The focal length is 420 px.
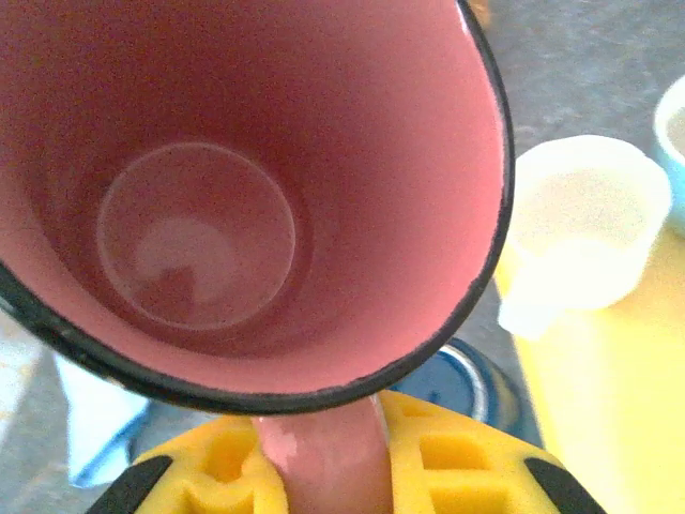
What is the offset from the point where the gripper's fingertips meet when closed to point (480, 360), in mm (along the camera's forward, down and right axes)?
(157, 29, 79)

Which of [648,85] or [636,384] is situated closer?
[636,384]

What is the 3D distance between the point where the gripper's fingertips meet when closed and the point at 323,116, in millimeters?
70

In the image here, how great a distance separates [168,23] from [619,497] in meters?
0.328

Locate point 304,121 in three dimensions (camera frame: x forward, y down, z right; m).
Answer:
(0.107, -0.034, -0.011)

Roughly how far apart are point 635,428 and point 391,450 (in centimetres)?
27.6

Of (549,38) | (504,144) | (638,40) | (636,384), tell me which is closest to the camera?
(504,144)

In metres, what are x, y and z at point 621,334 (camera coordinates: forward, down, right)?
(0.287, 0.056, 0.190)

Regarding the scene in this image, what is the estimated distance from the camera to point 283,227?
0.130 m

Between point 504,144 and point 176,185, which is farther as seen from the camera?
point 176,185

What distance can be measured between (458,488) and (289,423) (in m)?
0.026

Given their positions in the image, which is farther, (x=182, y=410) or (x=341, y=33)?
(x=182, y=410)

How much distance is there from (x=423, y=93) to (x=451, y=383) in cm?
20.8

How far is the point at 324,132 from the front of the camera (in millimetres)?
105

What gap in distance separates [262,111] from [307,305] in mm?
52

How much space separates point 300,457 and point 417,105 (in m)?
0.066

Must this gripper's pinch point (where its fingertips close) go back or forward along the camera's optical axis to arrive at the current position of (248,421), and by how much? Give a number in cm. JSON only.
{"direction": "back", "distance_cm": 1.9}

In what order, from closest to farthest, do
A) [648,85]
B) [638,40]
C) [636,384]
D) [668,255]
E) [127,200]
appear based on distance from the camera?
1. [127,200]
2. [636,384]
3. [668,255]
4. [648,85]
5. [638,40]

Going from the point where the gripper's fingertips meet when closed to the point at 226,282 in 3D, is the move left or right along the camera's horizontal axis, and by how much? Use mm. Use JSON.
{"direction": "left", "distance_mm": 36}

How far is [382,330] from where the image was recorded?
0.226 ft

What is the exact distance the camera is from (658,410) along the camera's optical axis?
261 millimetres

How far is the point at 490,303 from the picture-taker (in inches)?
13.53

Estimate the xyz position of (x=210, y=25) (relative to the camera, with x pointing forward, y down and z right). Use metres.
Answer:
(0.086, -0.047, -0.028)

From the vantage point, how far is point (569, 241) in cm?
31.8

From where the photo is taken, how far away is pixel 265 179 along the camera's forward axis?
130mm

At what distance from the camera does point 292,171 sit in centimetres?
12.3

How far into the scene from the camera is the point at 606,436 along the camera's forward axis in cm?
26.8
